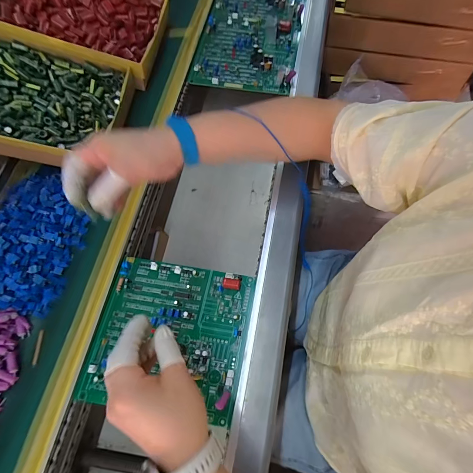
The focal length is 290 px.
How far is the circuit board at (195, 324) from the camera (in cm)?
37.0
